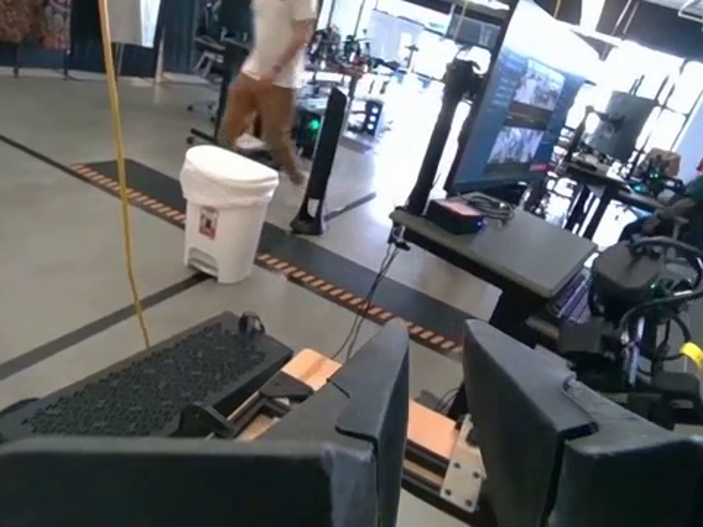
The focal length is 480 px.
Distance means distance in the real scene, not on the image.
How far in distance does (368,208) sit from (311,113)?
1183 millimetres

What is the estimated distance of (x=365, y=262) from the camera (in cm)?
322.2

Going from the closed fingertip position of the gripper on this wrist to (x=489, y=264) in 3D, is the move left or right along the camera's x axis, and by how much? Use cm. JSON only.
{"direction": "right", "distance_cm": 30.7}

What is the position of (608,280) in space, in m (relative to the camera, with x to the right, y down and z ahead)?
(0.255, 0.017, 0.448)

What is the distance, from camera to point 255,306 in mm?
2445

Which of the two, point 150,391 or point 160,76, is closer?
point 150,391

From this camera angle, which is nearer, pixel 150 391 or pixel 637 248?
pixel 637 248

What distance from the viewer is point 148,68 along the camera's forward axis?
18.477ft

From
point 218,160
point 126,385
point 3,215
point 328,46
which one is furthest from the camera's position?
point 328,46

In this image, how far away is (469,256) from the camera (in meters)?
1.11

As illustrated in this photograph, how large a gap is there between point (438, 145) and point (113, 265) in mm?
1918

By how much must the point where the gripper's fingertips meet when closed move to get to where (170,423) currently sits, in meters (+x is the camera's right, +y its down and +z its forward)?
(-0.384, 0.305, 0.881)

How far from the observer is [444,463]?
68.0cm

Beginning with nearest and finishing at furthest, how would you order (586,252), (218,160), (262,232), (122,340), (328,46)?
1. (586,252)
2. (122,340)
3. (218,160)
4. (262,232)
5. (328,46)

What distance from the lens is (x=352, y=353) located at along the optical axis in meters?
2.29

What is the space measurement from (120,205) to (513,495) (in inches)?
130.44

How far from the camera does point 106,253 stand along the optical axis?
8.330 ft

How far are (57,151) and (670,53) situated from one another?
18.134 ft

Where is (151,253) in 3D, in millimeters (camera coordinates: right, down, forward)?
(-1066, -50, 2648)

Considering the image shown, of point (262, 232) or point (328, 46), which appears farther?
point (328, 46)

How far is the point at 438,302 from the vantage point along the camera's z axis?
2.98m

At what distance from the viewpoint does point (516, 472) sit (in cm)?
7.4

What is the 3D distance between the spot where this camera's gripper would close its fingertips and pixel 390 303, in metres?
2.73

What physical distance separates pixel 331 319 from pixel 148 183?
5.947 feet

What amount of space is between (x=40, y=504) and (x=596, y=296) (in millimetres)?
520

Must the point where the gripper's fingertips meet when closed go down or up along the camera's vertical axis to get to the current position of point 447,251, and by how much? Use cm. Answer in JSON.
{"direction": "up", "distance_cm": 5.0}

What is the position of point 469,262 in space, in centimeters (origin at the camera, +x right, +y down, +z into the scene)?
(28.3, -0.2, 111.8)
